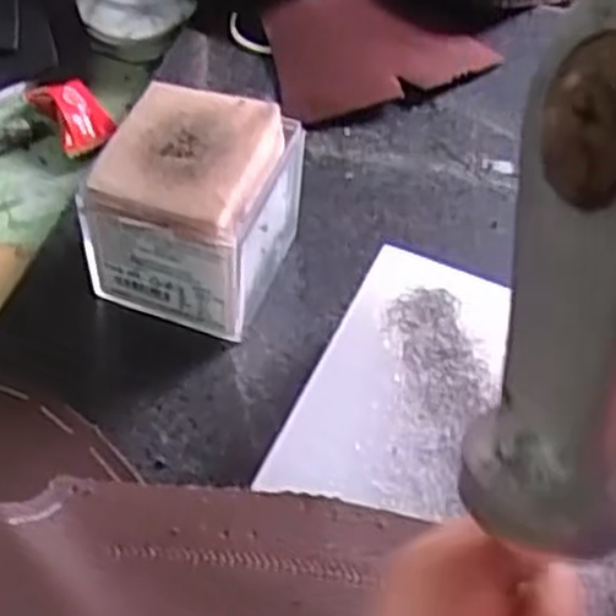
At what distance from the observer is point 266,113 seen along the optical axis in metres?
0.304

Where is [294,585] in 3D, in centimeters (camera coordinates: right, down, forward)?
(-0.3, 6.7, 24.0)

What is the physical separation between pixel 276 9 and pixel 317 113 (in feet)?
0.226

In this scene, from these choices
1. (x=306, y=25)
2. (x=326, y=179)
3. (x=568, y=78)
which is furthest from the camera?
(x=306, y=25)

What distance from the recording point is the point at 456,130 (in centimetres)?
39.0

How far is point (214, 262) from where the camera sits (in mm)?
293

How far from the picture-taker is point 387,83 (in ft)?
1.288

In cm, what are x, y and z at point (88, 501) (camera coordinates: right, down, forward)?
(-5.7, 5.0, 25.2)

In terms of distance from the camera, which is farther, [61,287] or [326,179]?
[326,179]

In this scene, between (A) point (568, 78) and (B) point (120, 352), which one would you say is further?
(B) point (120, 352)

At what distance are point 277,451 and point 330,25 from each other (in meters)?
0.225

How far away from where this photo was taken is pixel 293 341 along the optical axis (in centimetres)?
32.4

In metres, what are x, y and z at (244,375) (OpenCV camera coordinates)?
(-0.021, 0.022, 0.314)

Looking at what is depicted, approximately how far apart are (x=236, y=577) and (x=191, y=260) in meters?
0.099

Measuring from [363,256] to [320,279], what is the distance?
0.020 metres

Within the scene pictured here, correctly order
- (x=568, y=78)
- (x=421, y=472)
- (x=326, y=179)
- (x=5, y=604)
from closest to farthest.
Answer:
1. (x=568, y=78)
2. (x=5, y=604)
3. (x=421, y=472)
4. (x=326, y=179)

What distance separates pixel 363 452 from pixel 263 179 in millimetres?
88

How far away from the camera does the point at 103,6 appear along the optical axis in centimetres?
42.8

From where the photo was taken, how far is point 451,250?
13.81 inches

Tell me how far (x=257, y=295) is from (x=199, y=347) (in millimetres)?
27

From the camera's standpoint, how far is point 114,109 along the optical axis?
0.420 meters

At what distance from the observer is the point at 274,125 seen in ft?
1.007

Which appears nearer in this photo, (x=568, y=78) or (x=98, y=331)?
(x=568, y=78)
